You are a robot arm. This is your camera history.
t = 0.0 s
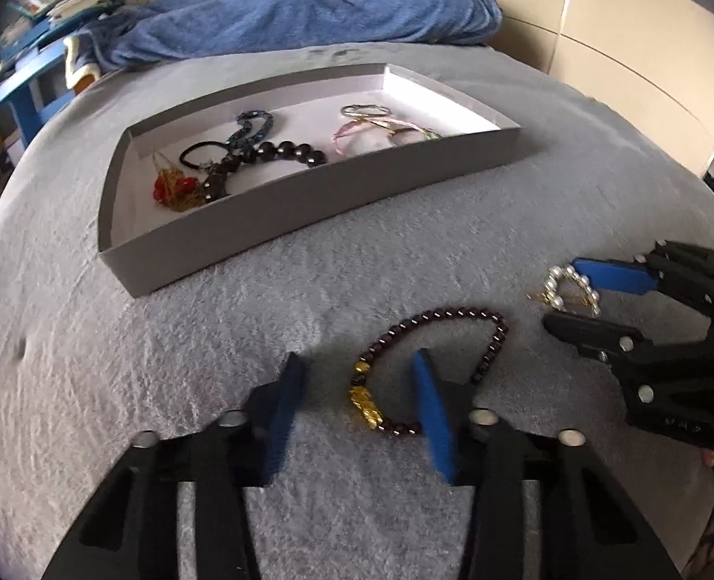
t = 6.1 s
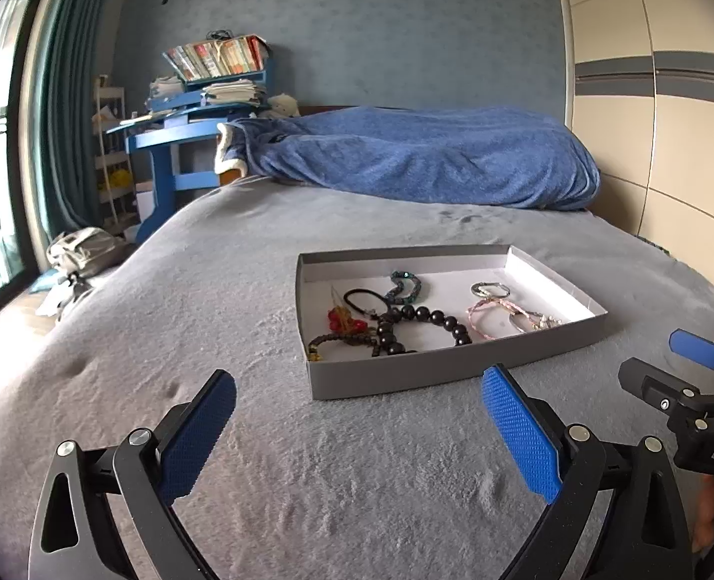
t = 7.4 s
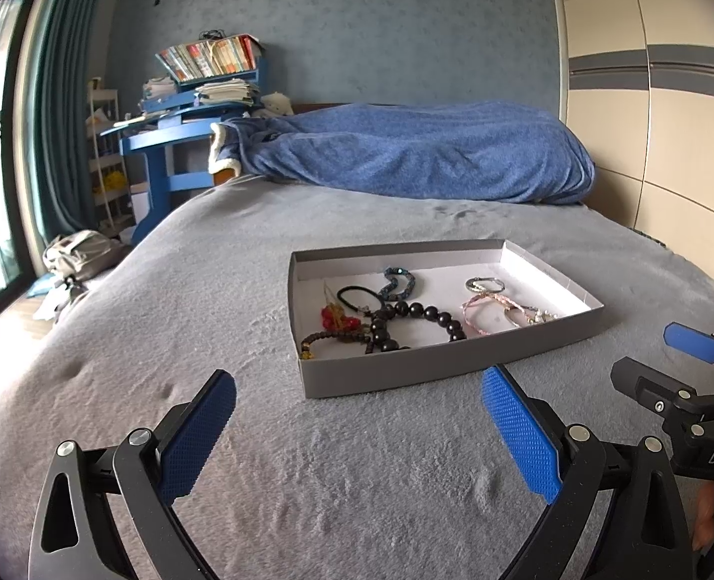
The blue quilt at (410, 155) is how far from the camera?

0.917 m

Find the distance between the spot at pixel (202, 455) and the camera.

0.076 m

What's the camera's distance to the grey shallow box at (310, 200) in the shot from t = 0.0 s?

0.148 m

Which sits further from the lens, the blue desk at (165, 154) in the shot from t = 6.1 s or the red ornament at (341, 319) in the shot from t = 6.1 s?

the blue desk

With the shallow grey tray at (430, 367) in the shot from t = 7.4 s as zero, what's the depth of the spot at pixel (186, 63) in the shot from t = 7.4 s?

0.950 m

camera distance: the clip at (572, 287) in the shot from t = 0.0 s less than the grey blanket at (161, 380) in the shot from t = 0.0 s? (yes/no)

no

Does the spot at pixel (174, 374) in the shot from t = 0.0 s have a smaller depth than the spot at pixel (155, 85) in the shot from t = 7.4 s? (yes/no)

yes

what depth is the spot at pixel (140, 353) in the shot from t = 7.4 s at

0.219 m

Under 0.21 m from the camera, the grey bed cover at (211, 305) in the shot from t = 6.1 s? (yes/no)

no

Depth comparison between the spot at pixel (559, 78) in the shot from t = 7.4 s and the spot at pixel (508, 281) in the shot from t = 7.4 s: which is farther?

the spot at pixel (559, 78) in the shot from t = 7.4 s

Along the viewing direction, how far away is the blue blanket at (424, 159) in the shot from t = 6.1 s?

0.919 m

